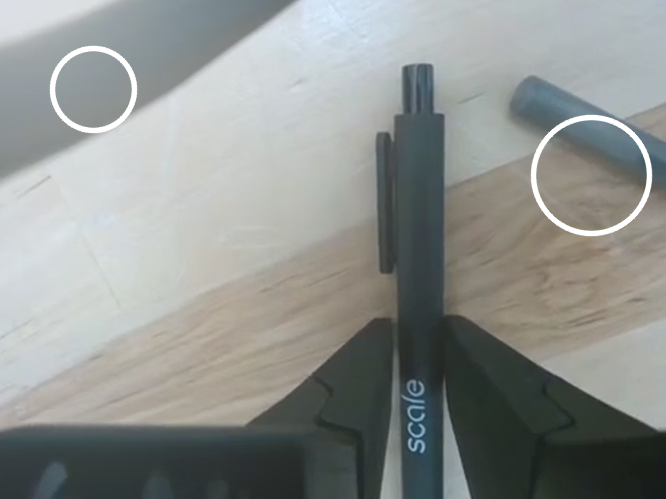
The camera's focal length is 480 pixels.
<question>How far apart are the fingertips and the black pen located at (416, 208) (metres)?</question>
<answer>0.032</answer>
